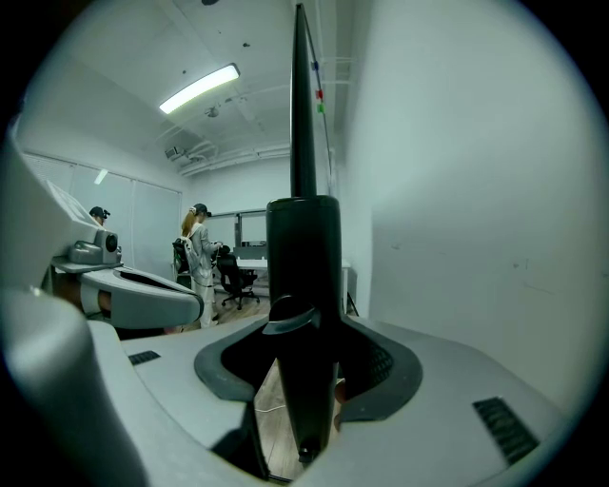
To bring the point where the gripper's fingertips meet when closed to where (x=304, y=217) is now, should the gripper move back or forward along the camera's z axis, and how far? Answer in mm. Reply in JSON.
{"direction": "back", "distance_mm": 34}

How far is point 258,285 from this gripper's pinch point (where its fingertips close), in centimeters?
328.8

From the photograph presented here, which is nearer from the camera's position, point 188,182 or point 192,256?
point 192,256

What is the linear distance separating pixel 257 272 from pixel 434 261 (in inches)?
122.61

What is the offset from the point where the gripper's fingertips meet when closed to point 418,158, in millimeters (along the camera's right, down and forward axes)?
(573, -480, 444)

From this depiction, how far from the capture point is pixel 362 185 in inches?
63.53

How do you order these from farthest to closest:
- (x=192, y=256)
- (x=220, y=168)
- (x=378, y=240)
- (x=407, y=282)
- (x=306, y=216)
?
1. (x=220, y=168)
2. (x=192, y=256)
3. (x=378, y=240)
4. (x=407, y=282)
5. (x=306, y=216)

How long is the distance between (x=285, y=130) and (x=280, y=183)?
1238 mm

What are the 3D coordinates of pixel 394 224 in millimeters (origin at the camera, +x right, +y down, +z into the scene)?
(618, -133, 904)

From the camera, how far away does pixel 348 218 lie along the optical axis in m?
2.47

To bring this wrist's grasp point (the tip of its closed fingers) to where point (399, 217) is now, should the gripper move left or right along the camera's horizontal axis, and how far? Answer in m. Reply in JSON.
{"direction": "right", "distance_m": 0.615}

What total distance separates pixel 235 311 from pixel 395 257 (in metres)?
2.35

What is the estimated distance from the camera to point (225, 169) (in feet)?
9.35

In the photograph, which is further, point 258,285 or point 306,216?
point 258,285

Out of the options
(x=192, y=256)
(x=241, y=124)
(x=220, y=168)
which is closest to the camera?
(x=192, y=256)

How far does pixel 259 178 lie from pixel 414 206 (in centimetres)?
285.4

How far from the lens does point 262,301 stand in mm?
2433

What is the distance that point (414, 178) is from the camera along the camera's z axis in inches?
24.34

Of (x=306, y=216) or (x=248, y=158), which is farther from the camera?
(x=248, y=158)

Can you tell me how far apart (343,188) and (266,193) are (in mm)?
1494

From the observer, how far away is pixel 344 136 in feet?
7.43

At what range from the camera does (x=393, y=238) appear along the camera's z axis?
0.93 metres

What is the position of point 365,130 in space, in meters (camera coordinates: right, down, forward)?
(0.648, -1.211, 1.249)

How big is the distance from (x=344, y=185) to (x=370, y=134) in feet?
4.71

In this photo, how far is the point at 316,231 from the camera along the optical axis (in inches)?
2.89

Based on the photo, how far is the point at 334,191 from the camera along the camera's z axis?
258.2 centimetres

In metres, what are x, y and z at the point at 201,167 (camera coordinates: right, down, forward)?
(-2.319, -1.674, 2.566)
